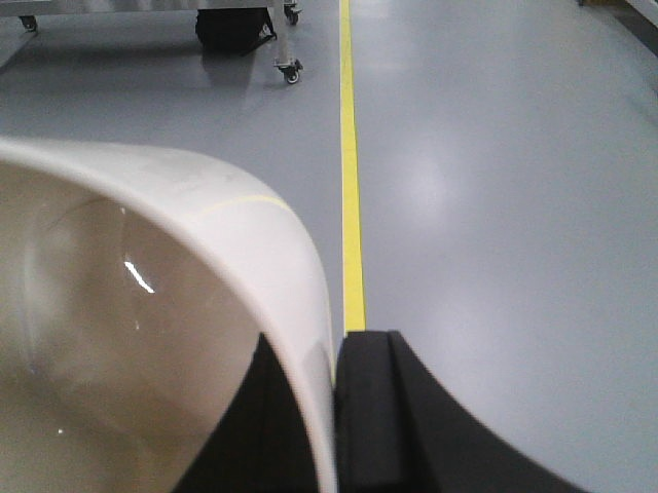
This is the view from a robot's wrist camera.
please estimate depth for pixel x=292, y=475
76mm.
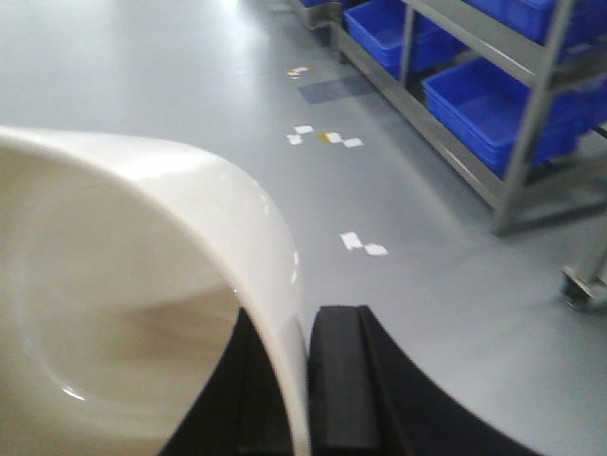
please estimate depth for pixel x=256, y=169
1702mm.
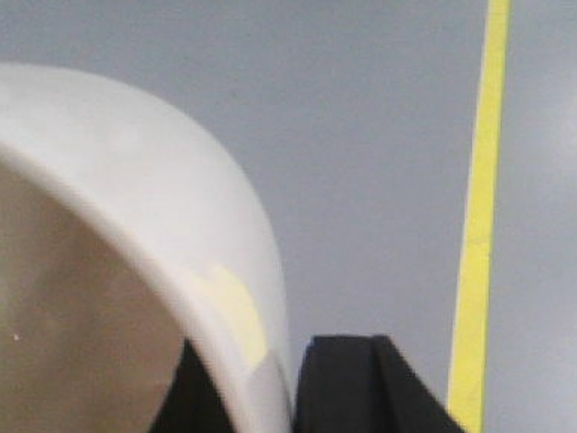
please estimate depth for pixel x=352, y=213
1512mm.
